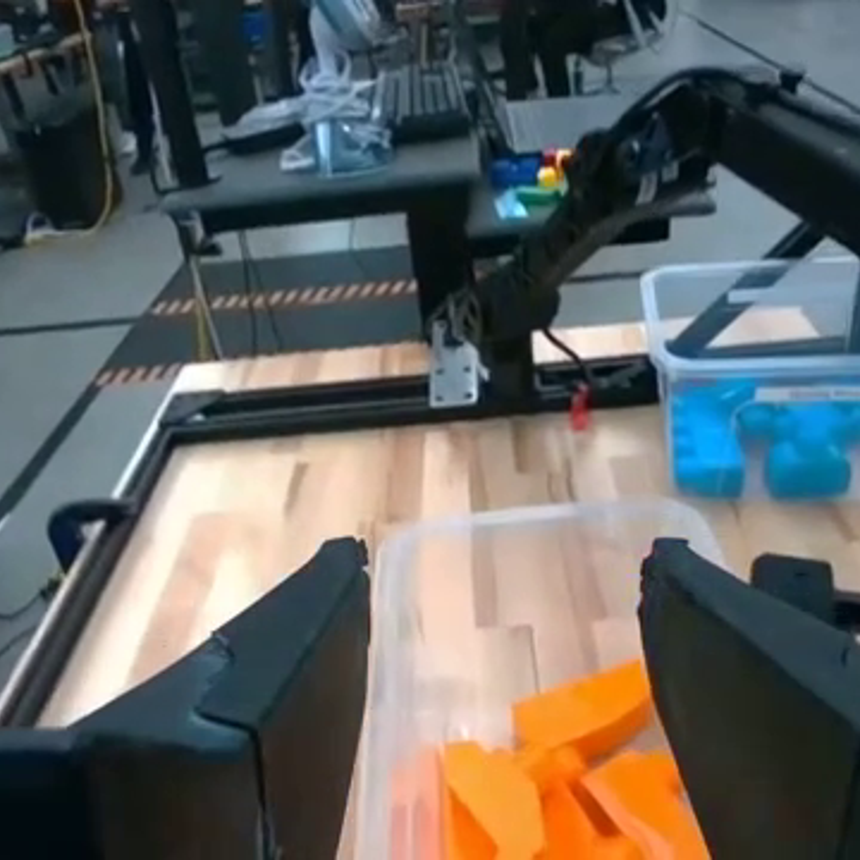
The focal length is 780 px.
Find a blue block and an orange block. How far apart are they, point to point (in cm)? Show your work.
Blue block: at (808, 474), depth ≈ 63.8 cm
Orange block: at (591, 713), depth ≈ 47.1 cm
Difference in the image plane ≈ 25.4 cm
Depth difference = 63.8 - 47.1 = 16.7 cm
Distance = √(difference in the image plane² + depth difference²) = √(25.4² + 16.7²) = 30.4 cm
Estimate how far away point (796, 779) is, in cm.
6.8
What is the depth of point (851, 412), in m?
0.635
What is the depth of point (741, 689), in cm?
7.6
